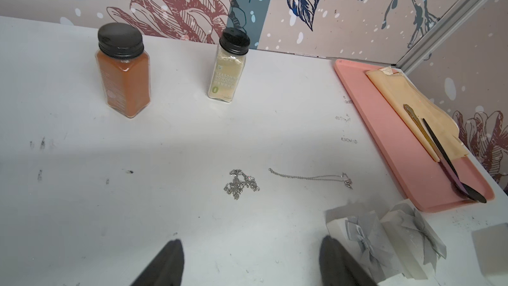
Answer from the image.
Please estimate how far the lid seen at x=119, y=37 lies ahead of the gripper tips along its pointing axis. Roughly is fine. ~18 centimeters
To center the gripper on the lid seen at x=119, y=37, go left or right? left
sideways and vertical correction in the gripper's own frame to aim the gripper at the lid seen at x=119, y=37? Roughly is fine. 14 centimeters left; 6 centimeters up
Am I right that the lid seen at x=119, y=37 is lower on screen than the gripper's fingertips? no
